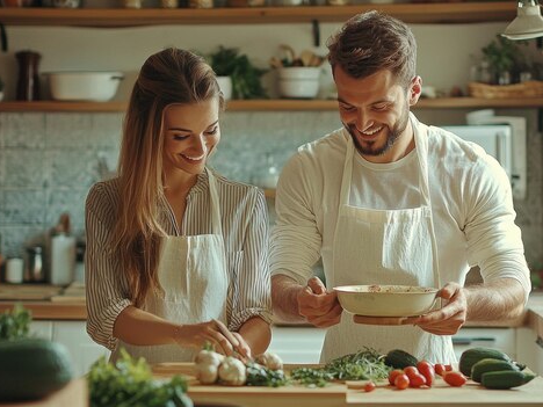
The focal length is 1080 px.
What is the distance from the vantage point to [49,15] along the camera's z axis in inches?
216

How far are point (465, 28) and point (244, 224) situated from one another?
3.08 meters

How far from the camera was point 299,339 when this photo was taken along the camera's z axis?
15.8 ft

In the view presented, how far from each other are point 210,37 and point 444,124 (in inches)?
51.5

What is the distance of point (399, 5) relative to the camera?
209 inches

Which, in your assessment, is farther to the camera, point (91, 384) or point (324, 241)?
point (324, 241)

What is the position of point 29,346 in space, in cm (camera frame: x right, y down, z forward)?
(-36, 21, 160)

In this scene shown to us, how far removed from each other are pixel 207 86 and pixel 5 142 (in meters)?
3.27

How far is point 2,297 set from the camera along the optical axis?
5050 millimetres

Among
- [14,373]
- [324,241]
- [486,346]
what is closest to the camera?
[14,373]

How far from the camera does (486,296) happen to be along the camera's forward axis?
8.95 feet

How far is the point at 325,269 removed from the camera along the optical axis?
10.3 ft

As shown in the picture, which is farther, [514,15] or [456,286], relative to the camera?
[514,15]

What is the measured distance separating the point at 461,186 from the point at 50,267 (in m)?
3.13

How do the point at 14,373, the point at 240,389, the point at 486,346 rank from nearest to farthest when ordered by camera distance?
the point at 14,373, the point at 240,389, the point at 486,346

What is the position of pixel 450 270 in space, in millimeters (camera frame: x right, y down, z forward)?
(499, 188, 3002)

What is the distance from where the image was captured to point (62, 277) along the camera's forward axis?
559cm

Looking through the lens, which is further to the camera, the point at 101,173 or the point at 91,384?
the point at 101,173

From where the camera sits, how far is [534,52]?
552 cm

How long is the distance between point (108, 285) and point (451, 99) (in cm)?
300

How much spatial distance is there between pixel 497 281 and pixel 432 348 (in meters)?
0.28

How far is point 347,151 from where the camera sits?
120 inches

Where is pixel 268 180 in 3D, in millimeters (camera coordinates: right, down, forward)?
(-15, -118, 5517)
